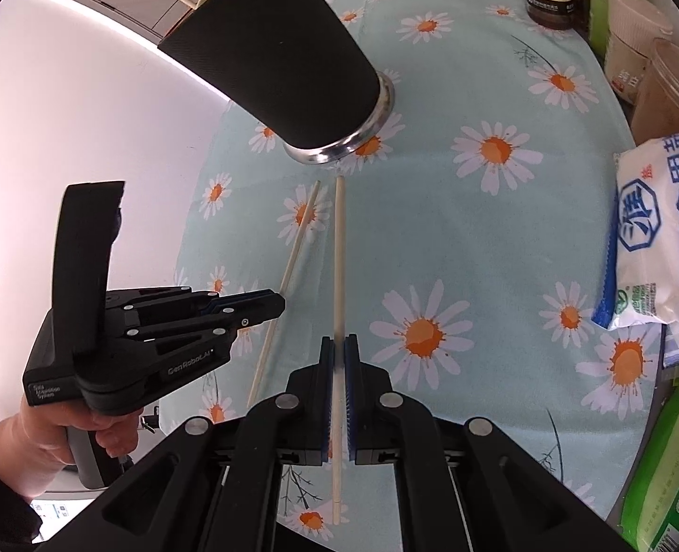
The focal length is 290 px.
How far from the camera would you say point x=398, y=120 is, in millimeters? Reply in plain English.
Point x=398, y=120 sits about 205 mm away.
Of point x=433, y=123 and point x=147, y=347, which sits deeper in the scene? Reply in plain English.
Point x=433, y=123 is further away.
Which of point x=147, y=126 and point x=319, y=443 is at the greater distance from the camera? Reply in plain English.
I'd go with point x=147, y=126.
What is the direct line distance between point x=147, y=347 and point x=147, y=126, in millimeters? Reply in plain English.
It's about 1525 mm.
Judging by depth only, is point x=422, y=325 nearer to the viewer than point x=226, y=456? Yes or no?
No.
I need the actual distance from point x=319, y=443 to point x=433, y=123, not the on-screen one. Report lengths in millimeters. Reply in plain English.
Straight line: 215 mm.
